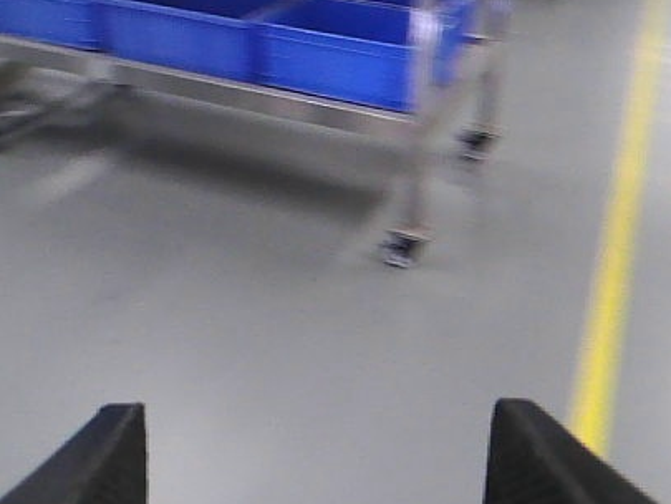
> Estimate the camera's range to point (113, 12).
~2.18 m
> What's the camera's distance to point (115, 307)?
~1.90 m
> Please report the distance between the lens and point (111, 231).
~2.20 m
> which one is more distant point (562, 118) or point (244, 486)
point (562, 118)
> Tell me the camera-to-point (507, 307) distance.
~1.98 m
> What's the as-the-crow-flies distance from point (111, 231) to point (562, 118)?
~1.72 m
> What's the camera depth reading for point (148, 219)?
~2.27 m
